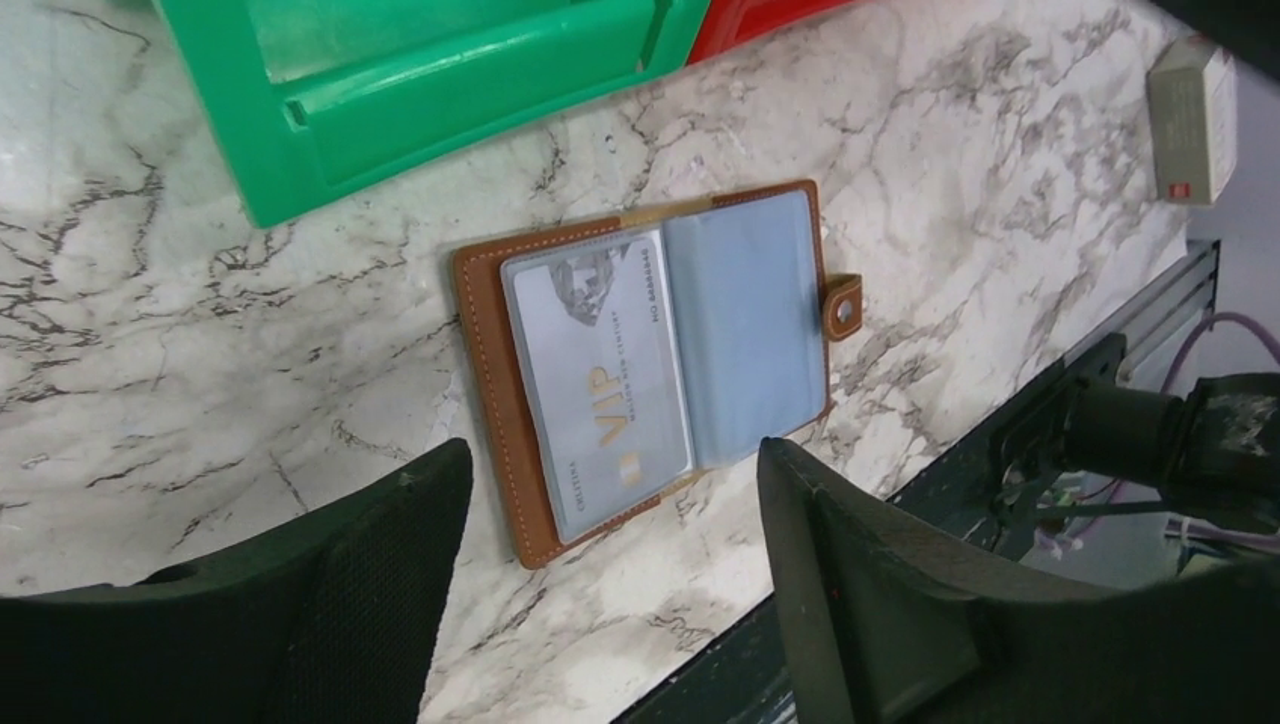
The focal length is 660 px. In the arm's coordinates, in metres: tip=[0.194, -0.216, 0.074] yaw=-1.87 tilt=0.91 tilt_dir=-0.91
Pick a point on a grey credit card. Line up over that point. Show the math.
Grey credit card: pixel (589, 297)
Spot straight below the gripper: (503, 405)
Offset right in the image: about 0.029 m
Offset up in the image: about 0.031 m
Image right, in the arm's axes = (cos(yaw), sin(yaw)) = (cos(-1.87), sin(-1.87)) = (-0.295, -0.956)
Image up, in the arm's axes = (-sin(yaw), cos(yaw)) = (0.956, -0.295)
Move = offset right * image right + offset up * image up = 0.029 * (-0.295, -0.956) + 0.031 * (0.956, -0.295) = (0.021, -0.037) m
Goal = tip + move = (0.194, -0.216) + (0.021, -0.037) = (0.215, -0.253) m
Length of the move = sqrt(0.021^2 + (-0.037)^2) = 0.043 m
Lined up already (within 0.02 m)? 0.043 >= 0.02, so no
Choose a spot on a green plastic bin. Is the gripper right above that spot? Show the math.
Green plastic bin: pixel (353, 86)
Spot straight below the gripper: (503, 405)
Offset right in the image: about -0.047 m
Offset up in the image: about 0.075 m
Image right, in the arm's axes = (cos(yaw), sin(yaw)) = (cos(-1.87), sin(-1.87)) = (-0.295, -0.956)
Image up, in the arm's axes = (-sin(yaw), cos(yaw)) = (0.956, -0.295)
Move = offset right * image right + offset up * image up = -0.047 * (-0.295, -0.956) + 0.075 * (0.956, -0.295) = (0.086, 0.023) m
Goal = tip + move = (0.194, -0.216) + (0.086, 0.023) = (0.280, -0.193) m
Length of the move = sqrt(0.086^2 + 0.023^2) = 0.089 m
Lined up (within 0.02 m)? 0.089 >= 0.02, so no
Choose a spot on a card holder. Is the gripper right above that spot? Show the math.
Card holder: pixel (761, 308)
Spot straight below the gripper: (503, 405)
Offset right in the image: about 0.100 m
Offset up in the image: about 0.026 m
Image right, in the arm's axes = (cos(yaw), sin(yaw)) = (cos(-1.87), sin(-1.87)) = (-0.295, -0.956)
Image up, in the arm's axes = (-sin(yaw), cos(yaw)) = (0.956, -0.295)
Move = offset right * image right + offset up * image up = 0.100 * (-0.295, -0.956) + 0.026 * (0.956, -0.295) = (-0.005, -0.103) m
Goal = tip + move = (0.194, -0.216) + (-0.005, -0.103) = (0.189, -0.319) m
Length of the move = sqrt((-0.005)^2 + (-0.103)^2) = 0.103 m
Lined up (within 0.02 m)? 0.103 >= 0.02, so no
